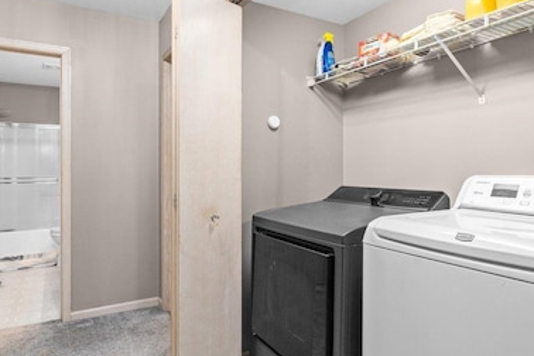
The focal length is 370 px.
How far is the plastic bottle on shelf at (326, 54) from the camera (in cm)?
233.4
